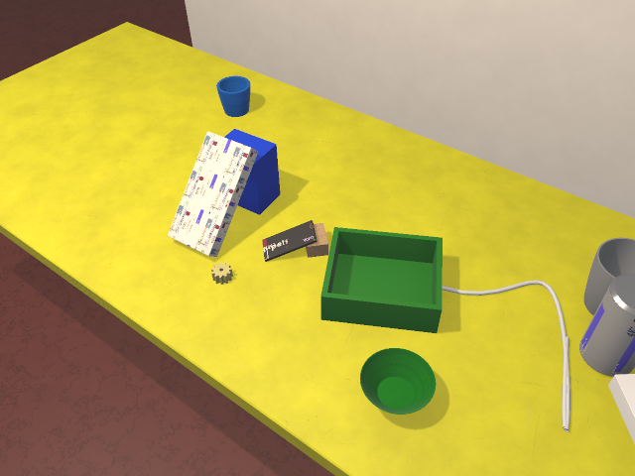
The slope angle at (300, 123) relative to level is 0°.
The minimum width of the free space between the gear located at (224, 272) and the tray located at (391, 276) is 13.6 centimetres.
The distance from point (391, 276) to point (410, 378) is 16.8 centimetres.
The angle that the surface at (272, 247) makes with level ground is 21°.
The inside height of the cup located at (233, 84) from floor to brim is 5.4 centimetres.
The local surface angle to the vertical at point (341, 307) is 0°.
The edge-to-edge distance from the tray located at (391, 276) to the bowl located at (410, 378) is 5.2 centimetres.
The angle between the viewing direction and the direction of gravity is 45°.
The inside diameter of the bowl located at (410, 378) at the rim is 8.5 centimetres.
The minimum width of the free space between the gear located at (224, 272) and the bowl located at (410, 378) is 23.9 centimetres.
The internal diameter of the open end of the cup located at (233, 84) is 5.4 centimetres.
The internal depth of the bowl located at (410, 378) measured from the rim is 2.9 centimetres.
